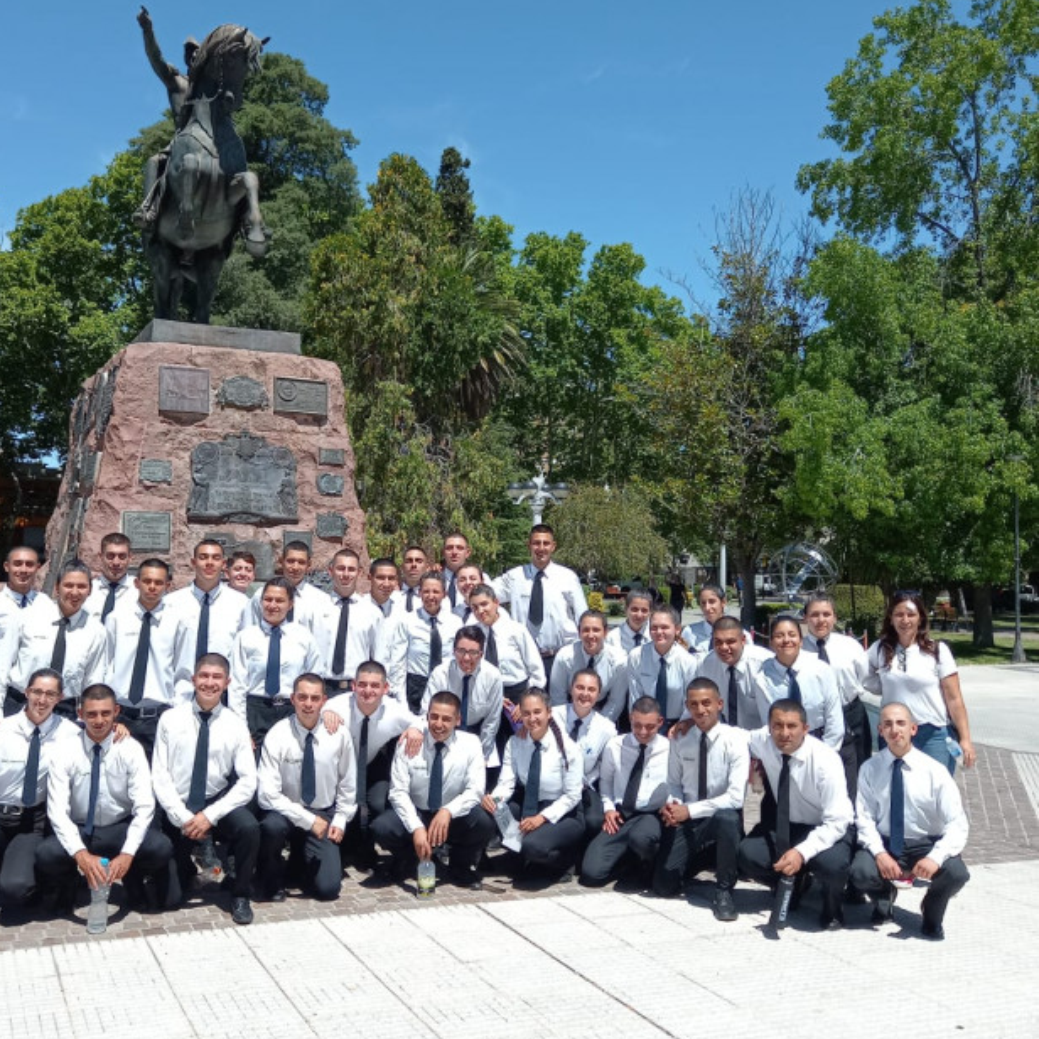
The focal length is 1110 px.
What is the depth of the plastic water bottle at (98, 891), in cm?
480.1
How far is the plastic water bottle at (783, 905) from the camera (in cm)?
502.3
